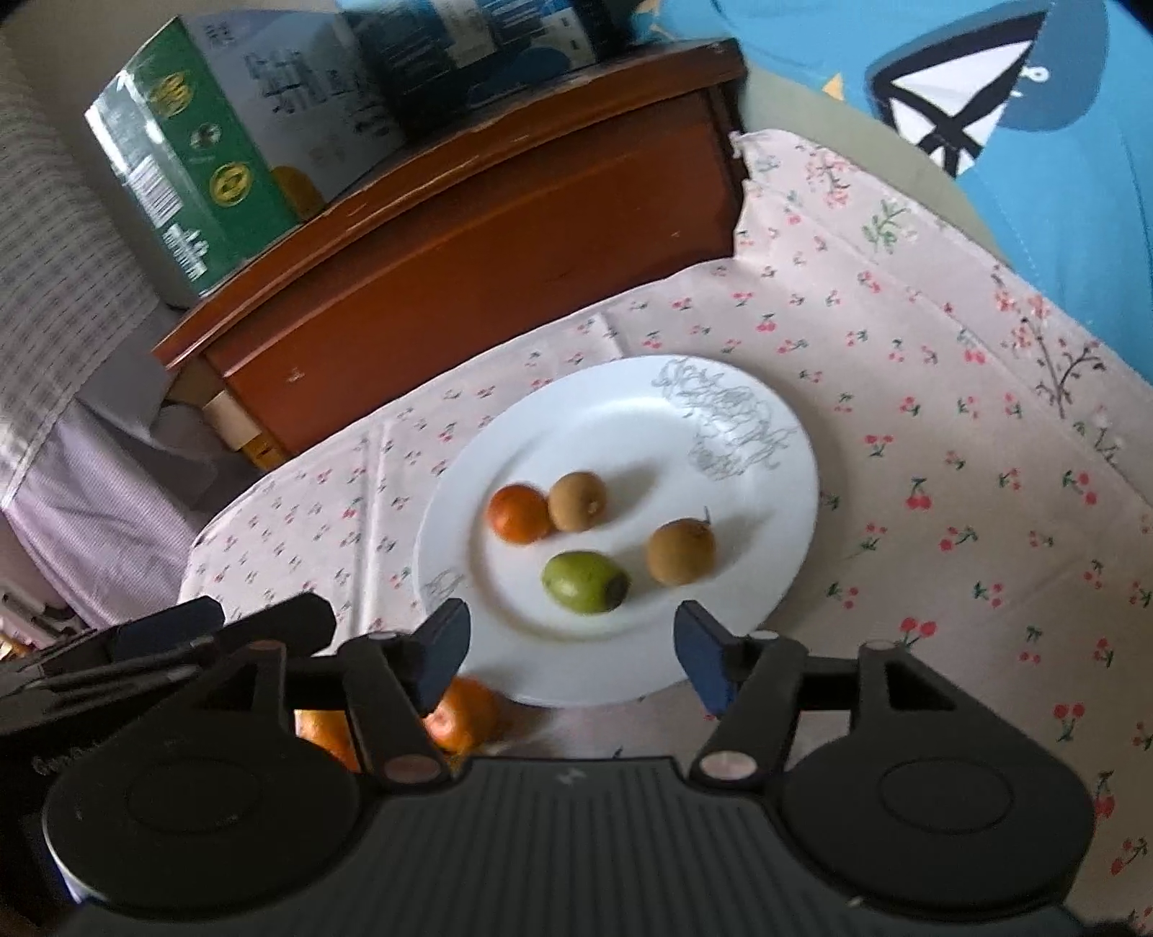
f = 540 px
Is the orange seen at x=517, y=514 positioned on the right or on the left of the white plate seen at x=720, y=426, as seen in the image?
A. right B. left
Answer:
B
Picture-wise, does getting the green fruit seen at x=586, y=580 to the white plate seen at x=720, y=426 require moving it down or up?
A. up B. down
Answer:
A
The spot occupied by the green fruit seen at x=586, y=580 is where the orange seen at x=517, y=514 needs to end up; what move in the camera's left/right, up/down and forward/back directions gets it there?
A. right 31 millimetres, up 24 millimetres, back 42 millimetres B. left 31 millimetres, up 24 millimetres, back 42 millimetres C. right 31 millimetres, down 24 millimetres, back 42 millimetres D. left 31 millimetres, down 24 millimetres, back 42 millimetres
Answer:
C
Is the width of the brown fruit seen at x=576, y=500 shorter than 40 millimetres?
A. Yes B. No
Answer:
A
